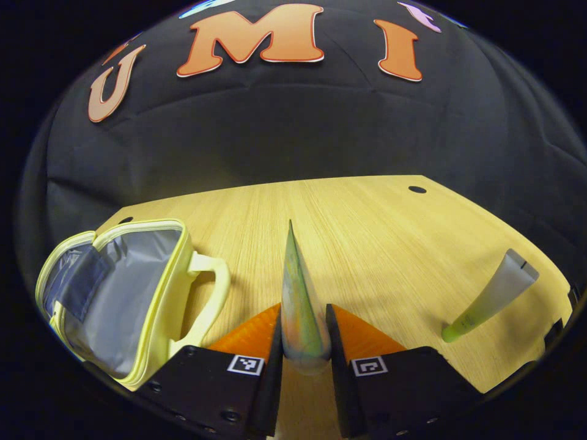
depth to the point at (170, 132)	42.4 cm
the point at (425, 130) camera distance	47.9 cm
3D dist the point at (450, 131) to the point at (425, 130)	13.5 cm
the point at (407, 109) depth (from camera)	43.5 cm
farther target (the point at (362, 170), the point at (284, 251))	the point at (362, 170)
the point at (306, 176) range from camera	56.5 cm
